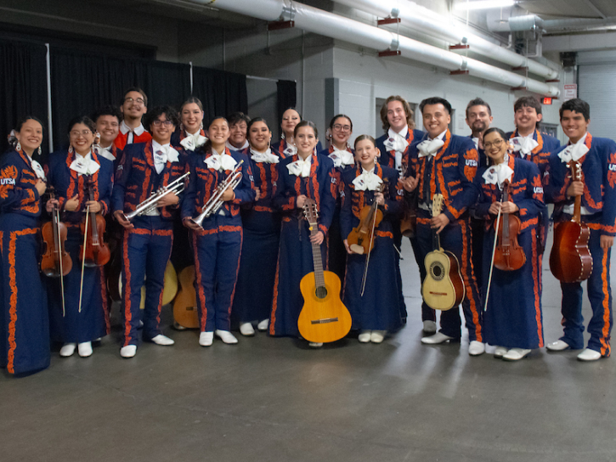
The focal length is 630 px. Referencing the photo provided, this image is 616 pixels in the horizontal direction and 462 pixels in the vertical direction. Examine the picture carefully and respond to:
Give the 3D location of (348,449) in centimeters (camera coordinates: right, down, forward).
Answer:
(17, 93, 266)

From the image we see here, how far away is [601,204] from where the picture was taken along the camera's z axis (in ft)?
11.9

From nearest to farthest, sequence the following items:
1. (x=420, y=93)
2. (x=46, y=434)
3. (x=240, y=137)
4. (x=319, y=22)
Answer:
1. (x=46, y=434)
2. (x=240, y=137)
3. (x=319, y=22)
4. (x=420, y=93)

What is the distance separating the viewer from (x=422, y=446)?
2.69 metres

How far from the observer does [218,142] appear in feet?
13.5

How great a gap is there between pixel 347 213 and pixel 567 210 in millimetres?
1367

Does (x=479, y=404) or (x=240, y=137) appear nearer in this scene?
(x=479, y=404)

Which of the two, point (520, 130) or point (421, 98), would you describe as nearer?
point (520, 130)

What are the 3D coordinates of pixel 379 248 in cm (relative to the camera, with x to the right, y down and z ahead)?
(47, 12, 417)

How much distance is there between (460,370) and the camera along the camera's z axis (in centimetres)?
366

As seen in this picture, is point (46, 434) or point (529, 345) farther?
point (529, 345)

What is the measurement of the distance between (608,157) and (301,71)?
18.3 feet

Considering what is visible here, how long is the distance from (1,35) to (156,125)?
3.98 metres

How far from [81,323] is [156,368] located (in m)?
0.62

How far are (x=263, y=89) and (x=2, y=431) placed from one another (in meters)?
6.59

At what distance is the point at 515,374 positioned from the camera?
359 centimetres

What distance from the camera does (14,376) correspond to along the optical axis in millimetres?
3652

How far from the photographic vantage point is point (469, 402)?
125 inches

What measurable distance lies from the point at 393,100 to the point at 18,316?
9.26 feet

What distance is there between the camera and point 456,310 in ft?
14.0

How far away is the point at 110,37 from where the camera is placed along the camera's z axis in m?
7.89

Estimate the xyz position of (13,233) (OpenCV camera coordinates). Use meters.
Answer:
(-1.67, 0.01, 3.55)

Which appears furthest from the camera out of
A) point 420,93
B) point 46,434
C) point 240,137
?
point 420,93
